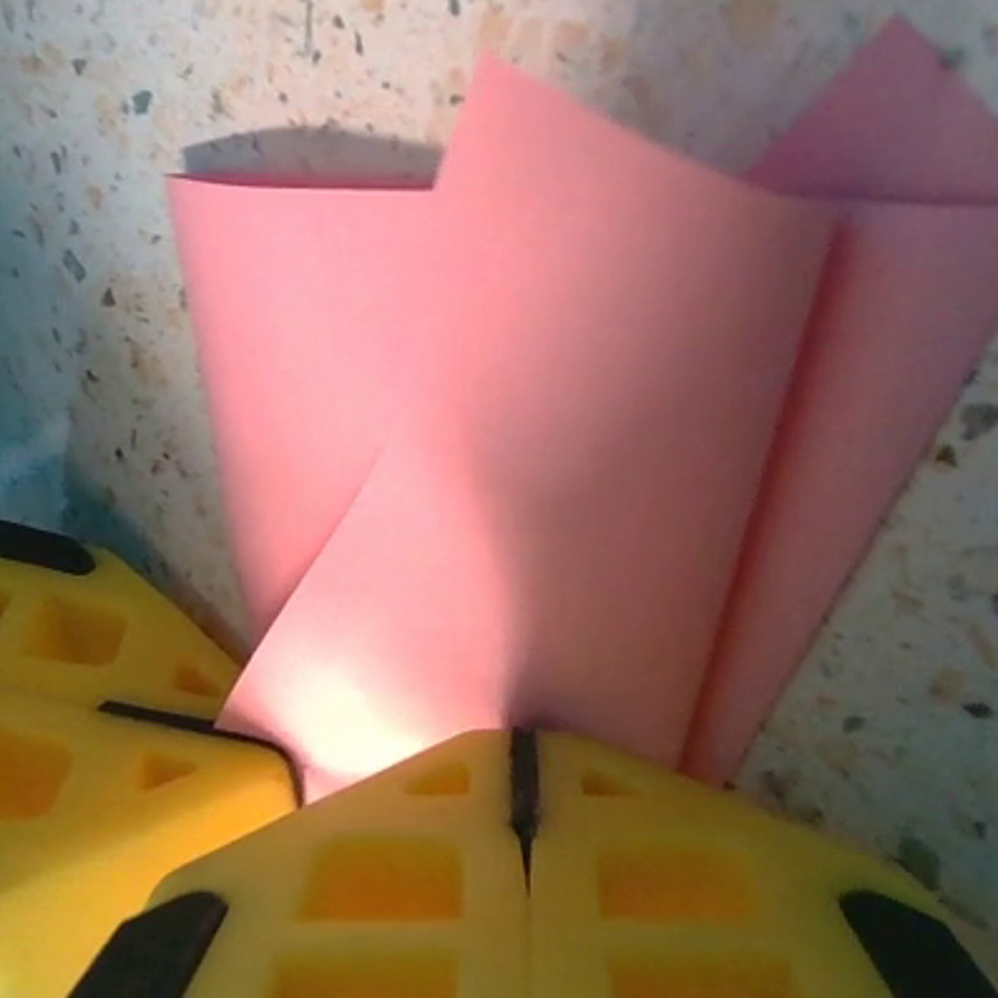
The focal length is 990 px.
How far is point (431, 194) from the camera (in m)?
0.081
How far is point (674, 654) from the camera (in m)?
0.078
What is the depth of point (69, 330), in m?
0.129
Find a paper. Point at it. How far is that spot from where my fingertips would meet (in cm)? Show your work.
Where the fingertips would meet: at (531, 785), depth ~ 9.3 cm
Paper: at (576, 411), depth ~ 7.6 cm
Ahead = object depth - fingertip depth = 7.6 - 9.3 = -1.7 cm
Right of the fingertips ~ 0.3 cm
Down from the fingertips ~ -3.5 cm
Straight-line distance = sqrt(ahead**2 + right**2 + down**2) = sqrt((-1.7)**2 + 0.3**2 + (-3.5)**2) = 3.9 cm
